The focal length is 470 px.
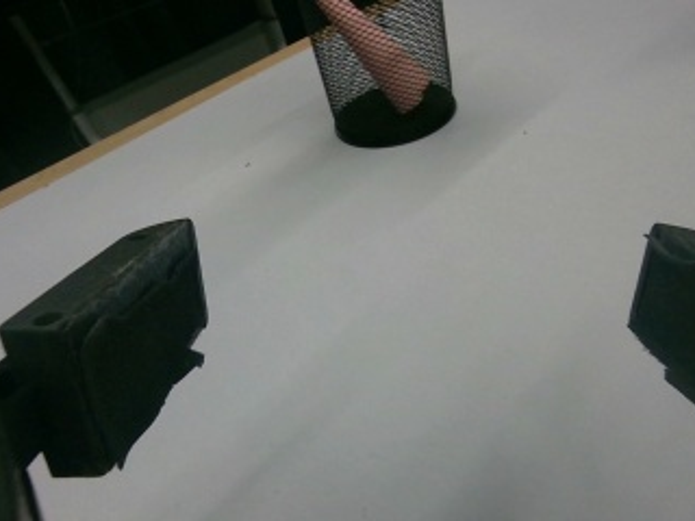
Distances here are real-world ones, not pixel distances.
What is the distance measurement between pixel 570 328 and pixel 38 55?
168.8 cm

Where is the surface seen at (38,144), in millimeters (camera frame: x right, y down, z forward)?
(-947, -357, 1520)

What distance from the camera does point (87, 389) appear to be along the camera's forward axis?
68 millimetres

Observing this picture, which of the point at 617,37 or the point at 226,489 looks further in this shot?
the point at 617,37

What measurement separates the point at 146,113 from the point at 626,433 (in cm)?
184.0

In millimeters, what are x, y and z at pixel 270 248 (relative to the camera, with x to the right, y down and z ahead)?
(-39, -6, 245)

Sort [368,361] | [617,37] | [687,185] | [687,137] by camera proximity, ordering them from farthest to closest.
[617,37] → [687,137] → [687,185] → [368,361]

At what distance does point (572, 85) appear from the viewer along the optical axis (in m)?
0.29

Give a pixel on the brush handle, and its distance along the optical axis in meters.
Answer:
[378,61], 0.260 meters

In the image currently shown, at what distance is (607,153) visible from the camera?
0.763ft

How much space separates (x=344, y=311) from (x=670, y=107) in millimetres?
216

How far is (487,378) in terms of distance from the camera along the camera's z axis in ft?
0.52

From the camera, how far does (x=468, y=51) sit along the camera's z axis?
1.242 feet

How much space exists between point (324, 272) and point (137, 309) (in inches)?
5.74

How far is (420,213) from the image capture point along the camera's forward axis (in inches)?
9.26

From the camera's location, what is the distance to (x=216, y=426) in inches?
6.85

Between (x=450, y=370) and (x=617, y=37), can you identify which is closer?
(x=450, y=370)

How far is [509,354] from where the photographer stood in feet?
0.53
